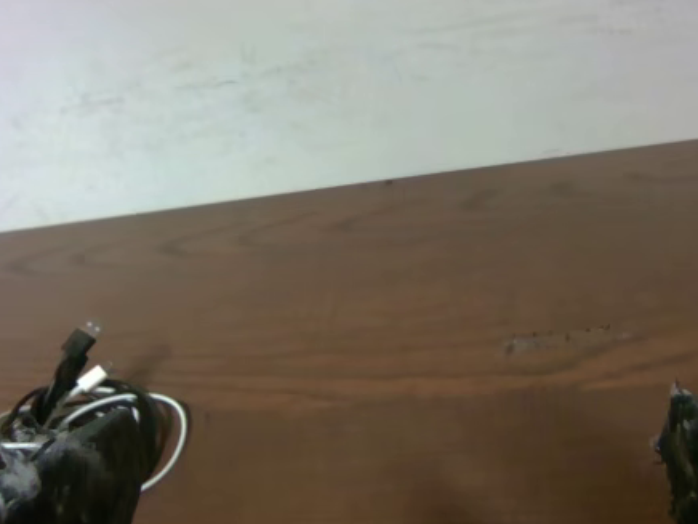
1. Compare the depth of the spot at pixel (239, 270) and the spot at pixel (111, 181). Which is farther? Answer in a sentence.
Of the spot at pixel (239, 270) and the spot at pixel (111, 181), the more remote from the camera is the spot at pixel (111, 181).
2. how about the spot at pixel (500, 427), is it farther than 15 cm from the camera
Yep
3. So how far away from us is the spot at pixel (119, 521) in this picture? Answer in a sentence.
The camera is separated from the spot at pixel (119, 521) by 9.0 cm.
